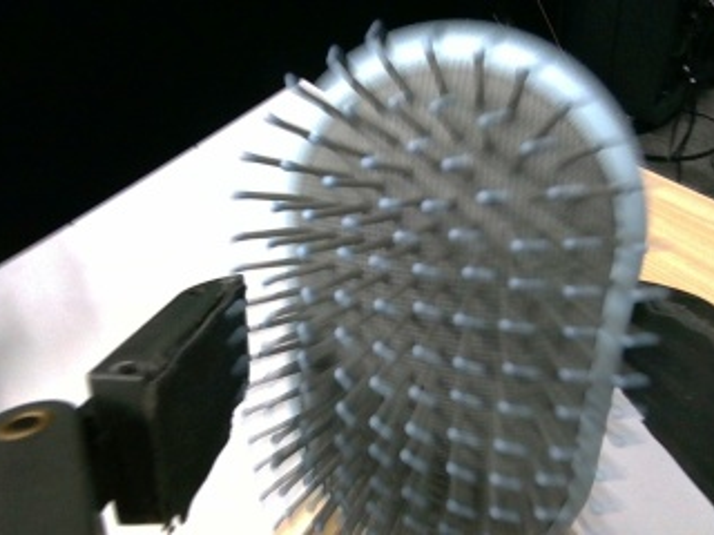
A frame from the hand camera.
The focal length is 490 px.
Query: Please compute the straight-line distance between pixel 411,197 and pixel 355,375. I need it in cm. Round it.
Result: Roughly 3 centimeters in a straight line.
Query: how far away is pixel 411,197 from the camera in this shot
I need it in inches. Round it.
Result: About 3 inches from the camera.
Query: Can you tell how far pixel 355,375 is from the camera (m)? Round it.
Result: Estimated at 0.09 meters.
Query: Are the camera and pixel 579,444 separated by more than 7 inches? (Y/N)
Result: N
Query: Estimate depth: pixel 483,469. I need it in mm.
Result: Roughly 83 millimeters from the viewpoint.
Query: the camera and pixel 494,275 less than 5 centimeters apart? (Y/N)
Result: N
